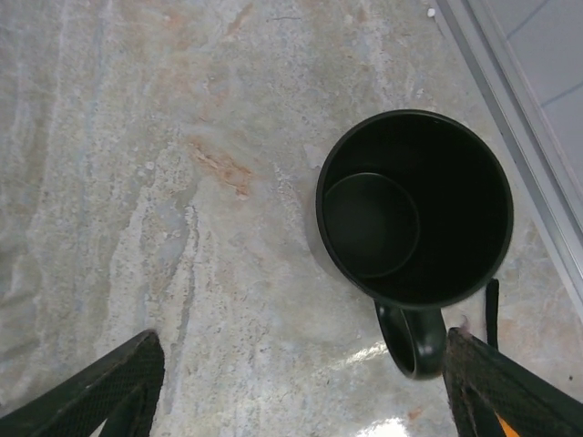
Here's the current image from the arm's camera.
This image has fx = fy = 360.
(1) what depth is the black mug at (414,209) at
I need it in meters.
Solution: It's 0.234 m away.
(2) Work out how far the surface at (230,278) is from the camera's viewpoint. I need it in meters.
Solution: 0.232 m or so.
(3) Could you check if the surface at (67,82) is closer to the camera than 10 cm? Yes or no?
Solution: no
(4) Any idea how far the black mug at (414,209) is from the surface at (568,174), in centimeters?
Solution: Close to 13.6 cm.
